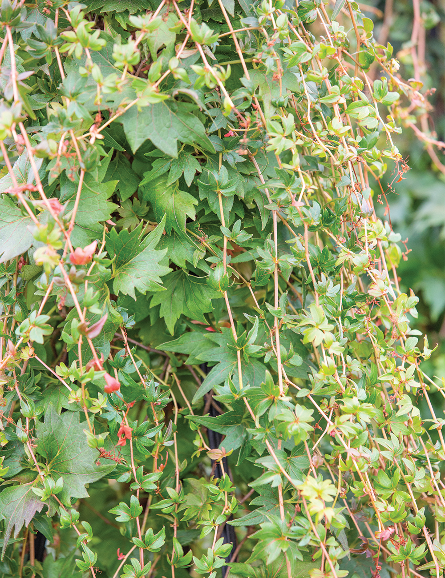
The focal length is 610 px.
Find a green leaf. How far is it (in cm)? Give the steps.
Position in the image: (68, 453)
Endpoints: (48, 406), (88, 495)
Size in pixels = sqrt((88 - 48)^2 + (495 - 406)^2) = 98 px
Real size ≈ 8.5 cm
Distance = focal length * real size / size in pixels = 610 * 8.5 / 98 = 52.9 cm
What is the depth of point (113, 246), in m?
0.524
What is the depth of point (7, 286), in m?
0.548
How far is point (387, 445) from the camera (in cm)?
53.2
